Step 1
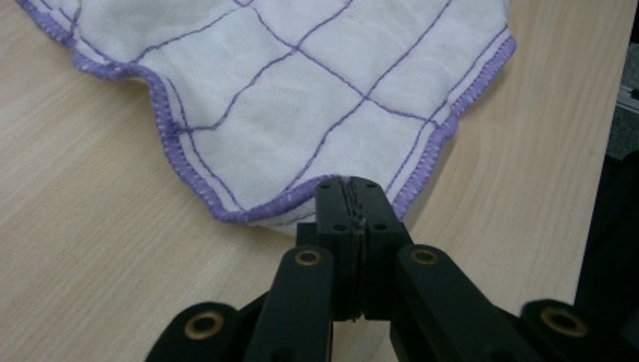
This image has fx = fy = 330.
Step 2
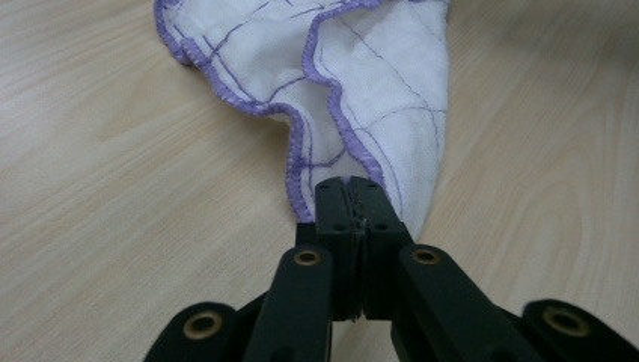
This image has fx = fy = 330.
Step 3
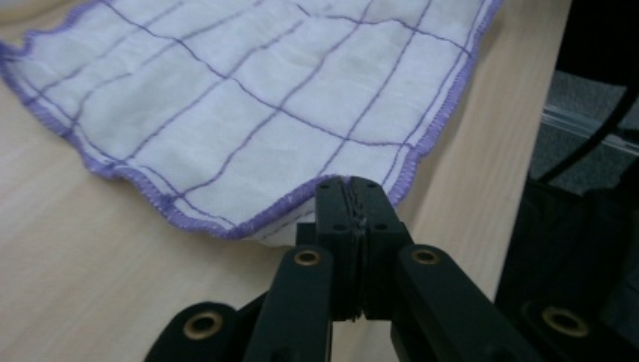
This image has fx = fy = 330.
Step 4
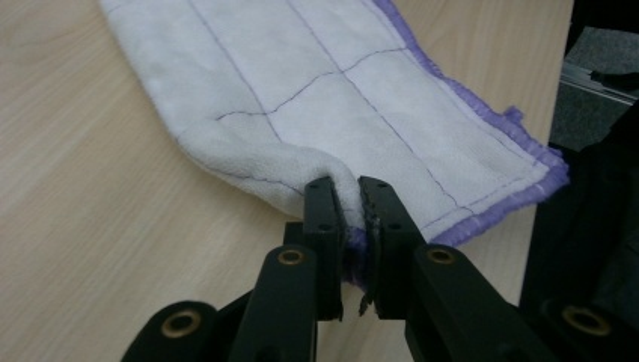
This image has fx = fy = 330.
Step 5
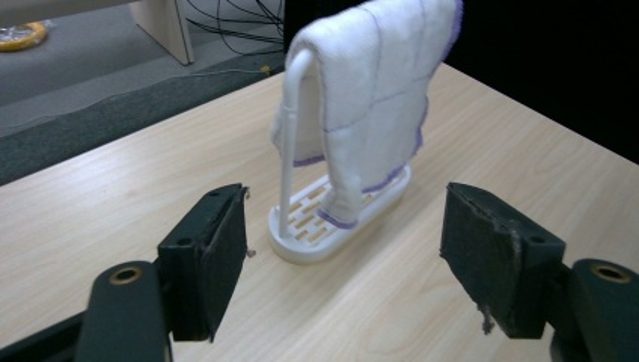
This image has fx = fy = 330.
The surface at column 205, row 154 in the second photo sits 5.8 inches from the camera.
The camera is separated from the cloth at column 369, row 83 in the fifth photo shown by 7.1 inches.
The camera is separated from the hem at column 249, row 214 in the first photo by 4.5 inches.
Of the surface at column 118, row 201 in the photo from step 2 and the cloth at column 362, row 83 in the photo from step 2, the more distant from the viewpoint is the cloth at column 362, row 83 in the photo from step 2.
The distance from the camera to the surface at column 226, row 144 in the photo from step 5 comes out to 15.0 inches.
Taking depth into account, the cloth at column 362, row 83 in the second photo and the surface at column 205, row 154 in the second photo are 3.3 inches apart.
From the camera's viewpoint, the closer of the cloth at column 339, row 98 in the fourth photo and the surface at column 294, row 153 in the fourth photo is the surface at column 294, row 153 in the fourth photo.
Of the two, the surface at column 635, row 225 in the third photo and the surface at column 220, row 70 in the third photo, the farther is the surface at column 635, row 225 in the third photo.
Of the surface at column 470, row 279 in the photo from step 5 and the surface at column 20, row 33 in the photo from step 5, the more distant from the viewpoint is the surface at column 20, row 33 in the photo from step 5.
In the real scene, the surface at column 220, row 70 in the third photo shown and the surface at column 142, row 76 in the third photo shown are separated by 1.9 inches, point to point.
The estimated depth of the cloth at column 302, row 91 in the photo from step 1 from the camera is 6.0 inches.
